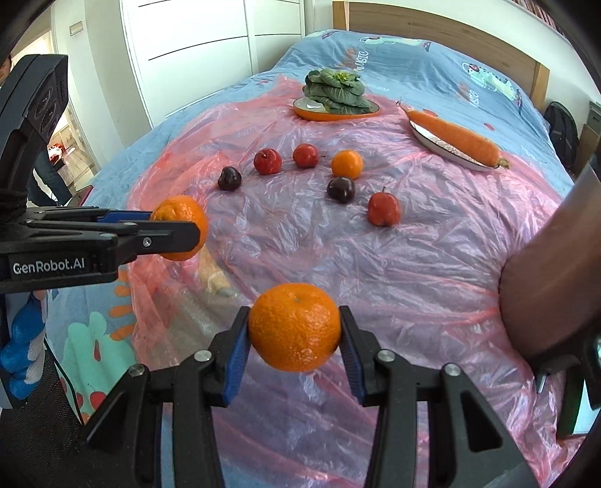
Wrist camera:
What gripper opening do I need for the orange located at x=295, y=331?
4.1 cm
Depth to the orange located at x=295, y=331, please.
9.1 cm
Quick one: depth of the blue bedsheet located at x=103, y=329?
16.0 cm
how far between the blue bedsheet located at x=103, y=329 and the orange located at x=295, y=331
20.6 cm
